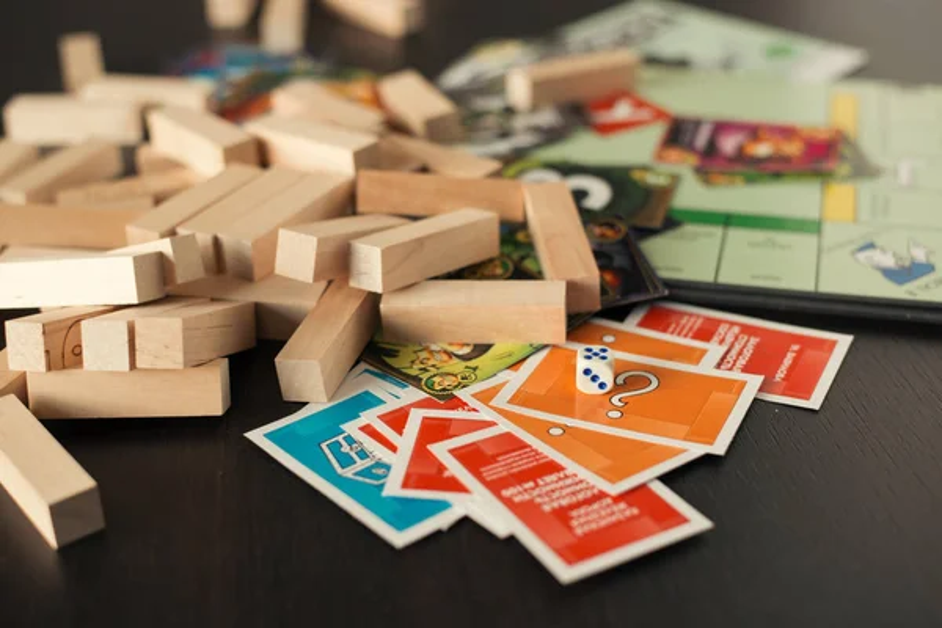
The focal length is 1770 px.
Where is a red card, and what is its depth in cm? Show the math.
Pixel: (757, 349)
Edge pixels: (638, 308), (836, 374)
Size in pixels = sqrt((836 - 638)**2 + (374 - 308)**2) = 209 px
Physical size ~ 8.1 cm
Distance from the camera = focal length * physical size / size in pixels = 1770 * 8.1 / 209 = 68.6 cm
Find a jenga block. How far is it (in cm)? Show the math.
Pixel: (131, 393)
Edge pixels: (30, 396), (228, 390)
Size in pixels = sqrt((228 - 30)**2 + (396 - 390)**2) = 198 px
Physical size ~ 7.2 cm
Distance from the camera = focal length * physical size / size in pixels = 1770 * 7.2 / 198 = 64.4 cm
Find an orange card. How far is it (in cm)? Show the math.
Pixel: (638, 399)
Edge pixels: (506, 387), (748, 408)
Size in pixels = sqrt((748 - 506)**2 + (408 - 387)**2) = 243 px
Physical size ~ 8.9 cm
Distance from the camera = focal length * physical size / size in pixels = 1770 * 8.9 / 243 = 64.8 cm
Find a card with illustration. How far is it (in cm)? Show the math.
Pixel: (567, 506)
Edge pixels: (432, 449), (696, 534)
Size in pixels = sqrt((696 - 432)**2 + (534 - 449)**2) = 277 px
Physical size ~ 9.2 cm
Distance from the camera = focal length * physical size / size in pixels = 1770 * 9.2 / 277 = 58.8 cm
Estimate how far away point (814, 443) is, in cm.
62.7
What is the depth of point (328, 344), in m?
0.655
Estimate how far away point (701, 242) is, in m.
0.764
